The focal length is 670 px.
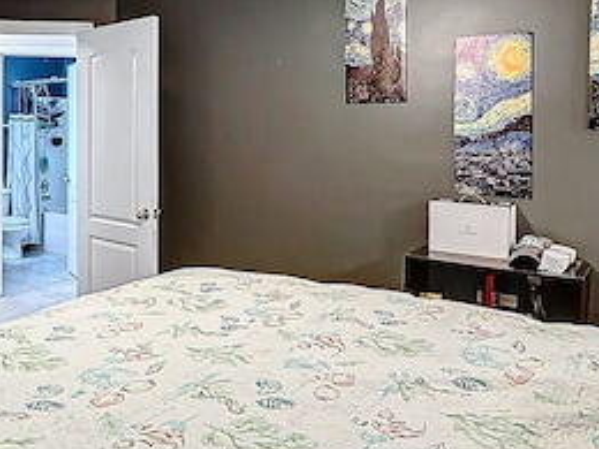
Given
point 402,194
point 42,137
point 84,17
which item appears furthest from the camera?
point 42,137

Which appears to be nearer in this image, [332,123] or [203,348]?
[203,348]

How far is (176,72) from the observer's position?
12.8 feet

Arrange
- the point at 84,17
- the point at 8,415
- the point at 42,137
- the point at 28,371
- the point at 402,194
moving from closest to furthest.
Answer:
1. the point at 8,415
2. the point at 28,371
3. the point at 402,194
4. the point at 84,17
5. the point at 42,137

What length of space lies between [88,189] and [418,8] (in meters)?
2.18

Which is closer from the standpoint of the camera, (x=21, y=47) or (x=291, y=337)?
(x=291, y=337)

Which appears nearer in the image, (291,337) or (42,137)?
(291,337)

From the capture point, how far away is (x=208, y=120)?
3.83 metres

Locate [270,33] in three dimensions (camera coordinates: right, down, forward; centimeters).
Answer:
(-17, -104, 354)

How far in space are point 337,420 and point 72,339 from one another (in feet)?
2.40

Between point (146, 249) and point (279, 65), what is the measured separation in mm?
1271

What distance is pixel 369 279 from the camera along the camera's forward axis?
3.43m

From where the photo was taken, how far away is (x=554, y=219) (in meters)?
3.01

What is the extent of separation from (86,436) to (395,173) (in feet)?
7.75

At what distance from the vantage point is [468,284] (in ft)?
10.4

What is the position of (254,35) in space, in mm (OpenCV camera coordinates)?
(-259, -1047, 3592)

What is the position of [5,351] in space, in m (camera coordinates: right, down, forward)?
(-0.71, 0.30, 1.54)

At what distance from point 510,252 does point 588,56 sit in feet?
2.76

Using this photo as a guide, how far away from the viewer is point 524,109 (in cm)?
298

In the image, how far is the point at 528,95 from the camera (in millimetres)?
2963

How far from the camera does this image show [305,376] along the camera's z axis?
1533 millimetres

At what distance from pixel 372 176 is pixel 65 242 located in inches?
192

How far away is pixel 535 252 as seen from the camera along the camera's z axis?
9.46 feet
